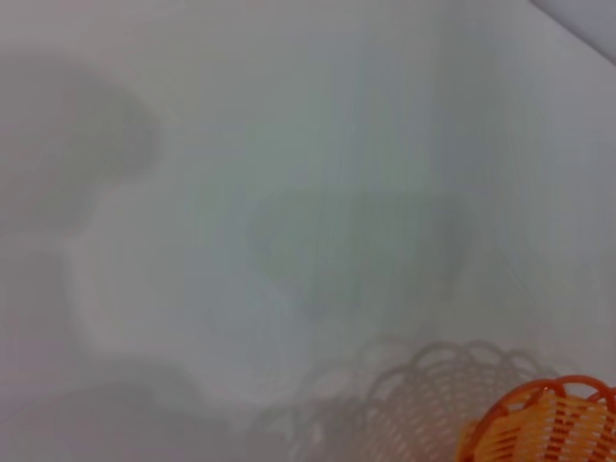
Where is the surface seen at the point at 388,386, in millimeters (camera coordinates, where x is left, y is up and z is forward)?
(-32, -56, 214)

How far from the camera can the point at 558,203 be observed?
29.8cm

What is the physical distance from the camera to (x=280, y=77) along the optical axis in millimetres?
204

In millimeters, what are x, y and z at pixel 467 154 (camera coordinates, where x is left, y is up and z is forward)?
(-73, 35, 260)

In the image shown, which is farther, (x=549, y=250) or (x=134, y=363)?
(x=549, y=250)

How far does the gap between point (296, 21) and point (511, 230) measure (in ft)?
0.447

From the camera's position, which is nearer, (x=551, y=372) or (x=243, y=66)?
(x=243, y=66)

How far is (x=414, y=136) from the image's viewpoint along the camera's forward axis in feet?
0.790

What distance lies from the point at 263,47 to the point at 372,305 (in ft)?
0.326

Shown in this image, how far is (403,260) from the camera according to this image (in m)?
0.228

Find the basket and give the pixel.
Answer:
(539,423)

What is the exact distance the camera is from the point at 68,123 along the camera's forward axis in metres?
0.160

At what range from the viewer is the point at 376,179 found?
0.224 m

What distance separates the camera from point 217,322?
17.7cm

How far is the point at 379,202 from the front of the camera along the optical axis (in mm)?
224

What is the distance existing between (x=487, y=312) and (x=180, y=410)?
0.145m

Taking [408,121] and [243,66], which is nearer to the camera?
[243,66]

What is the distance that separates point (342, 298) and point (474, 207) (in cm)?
8.6
